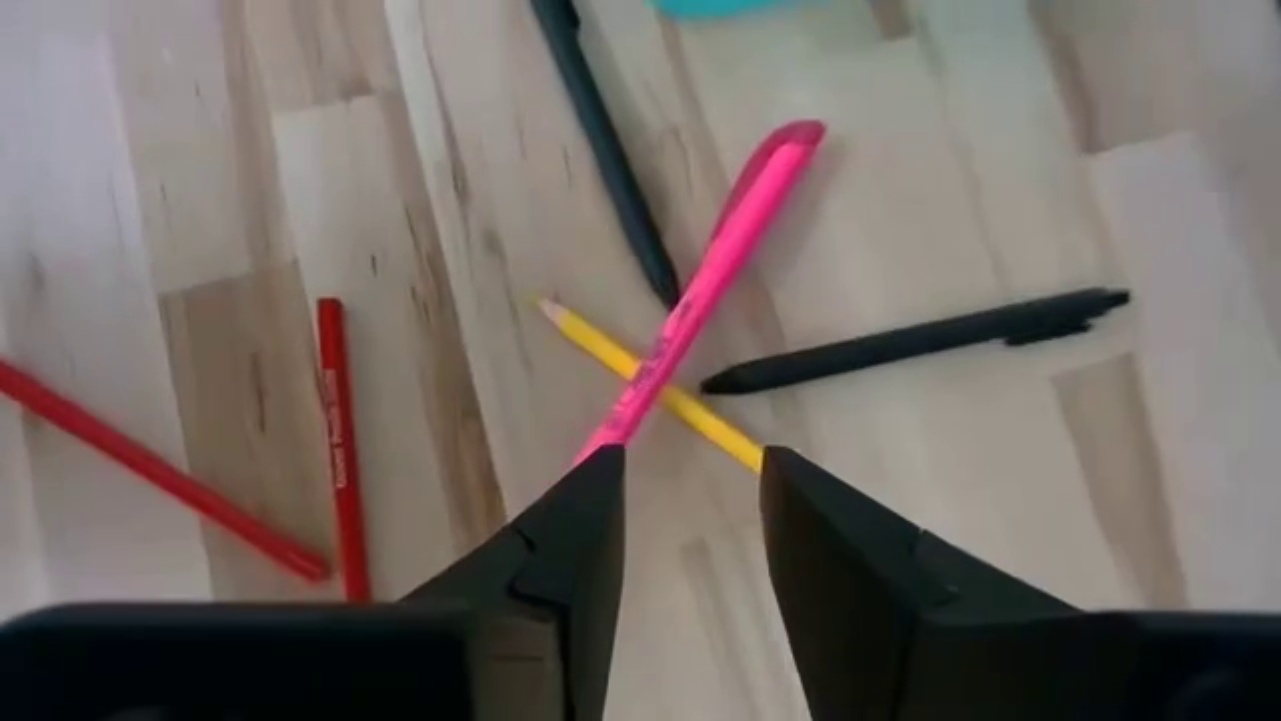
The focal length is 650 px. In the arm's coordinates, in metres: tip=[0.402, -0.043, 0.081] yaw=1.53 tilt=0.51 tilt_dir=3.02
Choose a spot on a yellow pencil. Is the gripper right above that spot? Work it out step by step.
Yellow pencil: pixel (705, 413)
Going straight down, the gripper lands at: (666, 476)
Offset right in the picture ≈ 0.012 m
Offset up in the picture ≈ 0.019 m
Picture right, in the arm's axes = (cos(yaw), sin(yaw)) = (cos(1.53), sin(1.53)) = (0.041, 0.999)
Picture up, in the arm's axes = (-sin(yaw), cos(yaw)) = (-0.999, 0.041)
Move = offset right * picture right + offset up * picture up = 0.012 * (0.041, 0.999) + 0.019 * (-0.999, 0.041) = (-0.018, 0.013) m
Goal = tip + move = (0.402, -0.043) + (-0.018, 0.013) = (0.384, -0.030) m
Length of the move = sqrt((-0.018)^2 + 0.013^2) = 0.022 m
Lined up (within 0.02 m)? 0.022 >= 0.02, so no
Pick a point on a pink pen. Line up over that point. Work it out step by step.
Pink pen: pixel (705, 283)
Going straight down, the gripper lands at: (666, 476)
Offset right in the picture ≈ 0.012 m
Offset up in the picture ≈ 0.058 m
Picture right, in the arm's axes = (cos(yaw), sin(yaw)) = (cos(1.53), sin(1.53)) = (0.041, 0.999)
Picture up, in the arm's axes = (-sin(yaw), cos(yaw)) = (-0.999, 0.041)
Move = offset right * picture right + offset up * picture up = 0.012 * (0.041, 0.999) + 0.058 * (-0.999, 0.041) = (-0.057, 0.014) m
Goal = tip + move = (0.402, -0.043) + (-0.057, 0.014) = (0.345, -0.029) m
Length of the move = sqrt((-0.057)^2 + 0.014^2) = 0.059 m
Lined up to begin with (within 0.02 m)? 0.059 >= 0.02, so no
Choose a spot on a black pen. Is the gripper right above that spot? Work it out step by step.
Black pen: pixel (921, 341)
Going straight down, the gripper lands at: (666, 476)
Offset right in the picture ≈ 0.081 m
Offset up in the picture ≈ 0.041 m
Picture right, in the arm's axes = (cos(yaw), sin(yaw)) = (cos(1.53), sin(1.53)) = (0.041, 0.999)
Picture up, in the arm's axes = (-sin(yaw), cos(yaw)) = (-0.999, 0.041)
Move = offset right * picture right + offset up * picture up = 0.081 * (0.041, 0.999) + 0.041 * (-0.999, 0.041) = (-0.038, 0.083) m
Goal = tip + move = (0.402, -0.043) + (-0.038, 0.083) = (0.364, 0.040) m
Length of the move = sqrt((-0.038)^2 + 0.083^2) = 0.091 m
Lined up (within 0.02 m)? 0.091 >= 0.02, so no
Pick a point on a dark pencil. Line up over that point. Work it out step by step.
Dark pencil: pixel (603, 141)
Going straight down, the gripper lands at: (666, 476)
Offset right in the picture ≈ -0.019 m
Offset up in the picture ≈ 0.106 m
Picture right, in the arm's axes = (cos(yaw), sin(yaw)) = (cos(1.53), sin(1.53)) = (0.041, 0.999)
Picture up, in the arm's axes = (-sin(yaw), cos(yaw)) = (-0.999, 0.041)
Move = offset right * picture right + offset up * picture up = -0.019 * (0.041, 0.999) + 0.106 * (-0.999, 0.041) = (-0.107, -0.015) m
Goal = tip + move = (0.402, -0.043) + (-0.107, -0.015) = (0.295, -0.058) m
Length of the move = sqrt((-0.107)^2 + (-0.015)^2) = 0.108 m
Lined up to begin with (within 0.02 m)? 0.108 >= 0.02, so no
